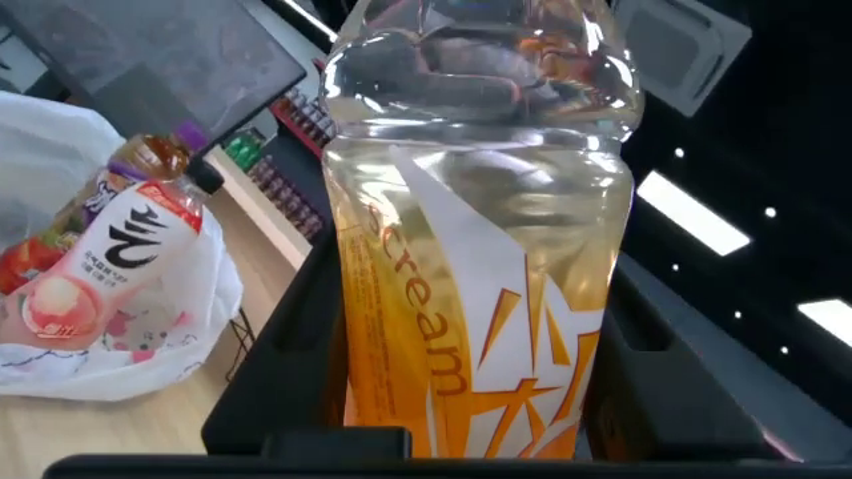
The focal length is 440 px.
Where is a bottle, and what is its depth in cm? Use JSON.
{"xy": [57, 312], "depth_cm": 33.8}
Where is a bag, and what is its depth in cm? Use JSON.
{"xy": [60, 140], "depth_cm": 44.1}
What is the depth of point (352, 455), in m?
0.060
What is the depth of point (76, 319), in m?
0.345
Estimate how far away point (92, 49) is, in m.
0.670
